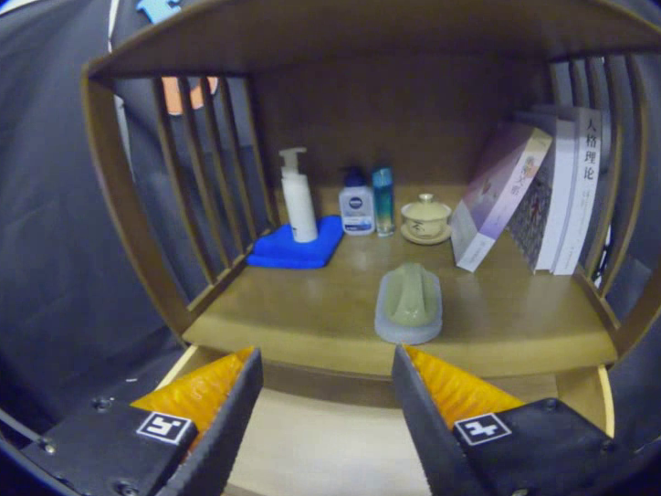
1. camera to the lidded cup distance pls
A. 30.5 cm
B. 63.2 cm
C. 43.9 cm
C.
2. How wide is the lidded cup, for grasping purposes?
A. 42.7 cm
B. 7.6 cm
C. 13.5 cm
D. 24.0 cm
B.
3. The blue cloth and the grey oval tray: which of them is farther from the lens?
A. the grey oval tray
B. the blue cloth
B.
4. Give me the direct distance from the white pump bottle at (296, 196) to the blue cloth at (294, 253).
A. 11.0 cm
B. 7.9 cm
A.
